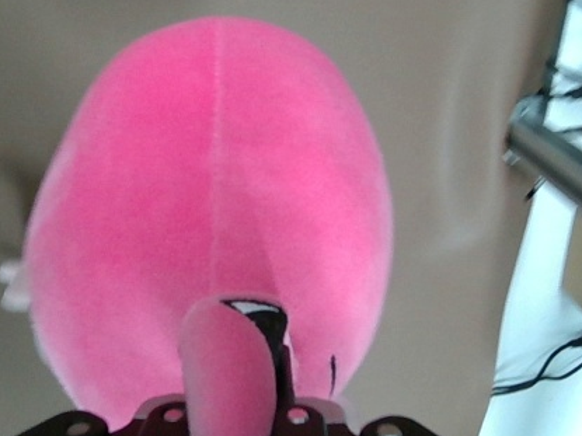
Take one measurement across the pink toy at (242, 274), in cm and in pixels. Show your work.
Actual size ≈ 12.2 cm
Opposite edges: (58, 152), (364, 355)
Size in pixels = √((364 − 58)² + (355 − 152)²) = 367 px
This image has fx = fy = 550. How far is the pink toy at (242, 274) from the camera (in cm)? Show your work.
Depth = focal length × actual size ÷ size in pixels = 550 × 12.2 ÷ 367 = 18.3 cm
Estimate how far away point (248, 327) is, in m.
0.13
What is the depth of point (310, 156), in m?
0.18
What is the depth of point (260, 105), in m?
0.18
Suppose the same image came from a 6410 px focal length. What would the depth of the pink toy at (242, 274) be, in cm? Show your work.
Depth = focal length × actual size ÷ size in pixels = 6410 × 12.2 ÷ 367 = 213.1 cm
